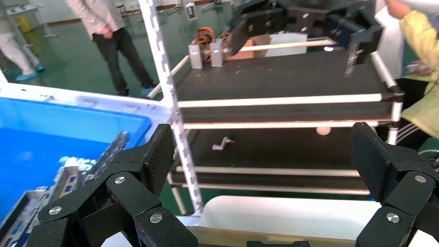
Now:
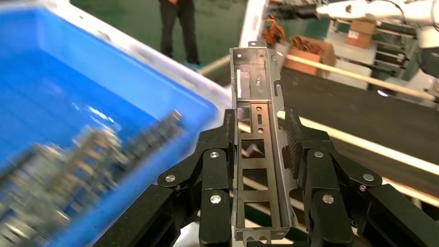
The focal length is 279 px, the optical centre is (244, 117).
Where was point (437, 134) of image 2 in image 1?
[364, 68]
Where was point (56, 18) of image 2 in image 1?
[2, 99]
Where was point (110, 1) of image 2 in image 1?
[48, 58]
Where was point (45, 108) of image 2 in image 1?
[23, 168]
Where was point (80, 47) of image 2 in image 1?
[32, 114]
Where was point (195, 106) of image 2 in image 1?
[134, 123]
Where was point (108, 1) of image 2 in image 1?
[46, 59]
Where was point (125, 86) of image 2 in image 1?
[79, 129]
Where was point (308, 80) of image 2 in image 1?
[248, 64]
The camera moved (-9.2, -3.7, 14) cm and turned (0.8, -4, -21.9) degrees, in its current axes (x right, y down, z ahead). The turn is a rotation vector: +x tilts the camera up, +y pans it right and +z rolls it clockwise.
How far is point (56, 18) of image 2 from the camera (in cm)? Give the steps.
Same point in image 1: (2, 99)
Lens distortion: small
With the camera's turn undone = (2, 99) rotated by (-0.8, 4, 21.9) degrees = (56, 23)
Shift in y = 23 - 18 = 5 px, too small to triangulate
Depth ≈ 44.5 cm
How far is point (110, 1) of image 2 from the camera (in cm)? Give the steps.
Same point in image 1: (48, 58)
Lens distortion: small
With the camera's turn undone = (48, 58) rotated by (-0.8, 4, 21.9) degrees = (109, 2)
Shift in x = 109 - 110 = -1 px, too small to triangulate
Depth ≈ 441.3 cm
